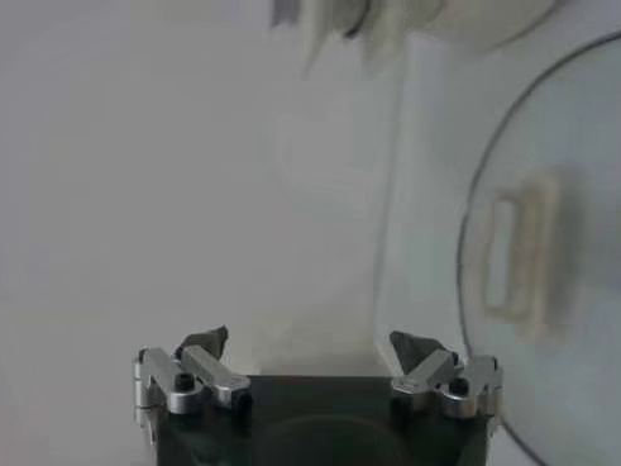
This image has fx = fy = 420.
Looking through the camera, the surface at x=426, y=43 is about 57.4 centimetres away.
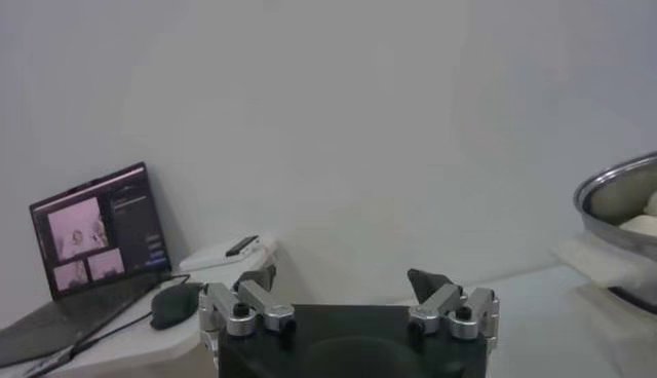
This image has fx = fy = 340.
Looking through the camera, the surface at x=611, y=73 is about 56.2 centimetres away.
